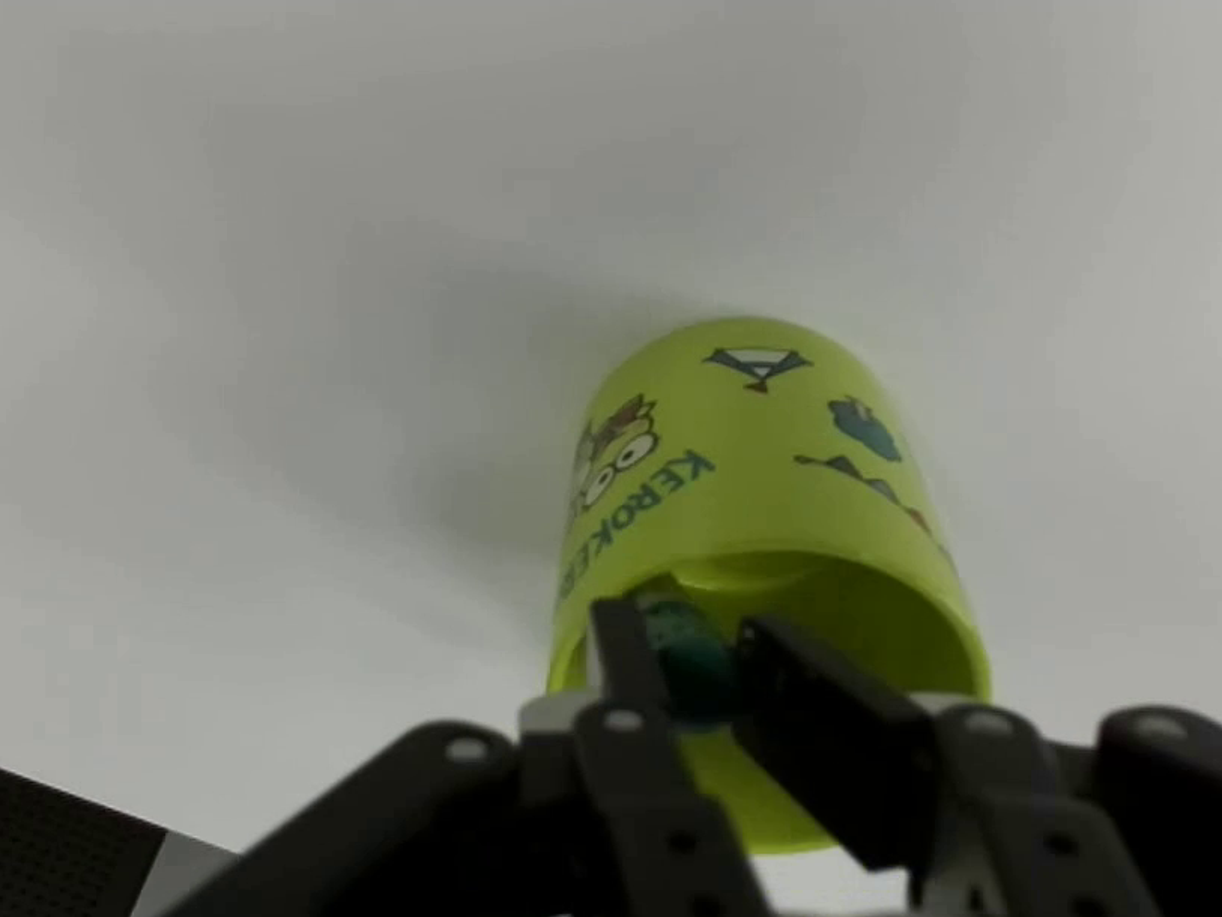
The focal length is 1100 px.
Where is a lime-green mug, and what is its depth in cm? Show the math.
Location: (746, 486)
Opposite edges: (568, 502), (931, 509)
Span in pixels = √((931 - 568)² + (509 - 502)²) = 363 px
Real span ≈ 7.2 cm
Distance = focal length × real span / span in pixels = 1100 × 7.2 / 363 = 21.8 cm
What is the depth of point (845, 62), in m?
0.230
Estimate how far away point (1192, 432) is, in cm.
27.2
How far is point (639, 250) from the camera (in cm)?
25.8
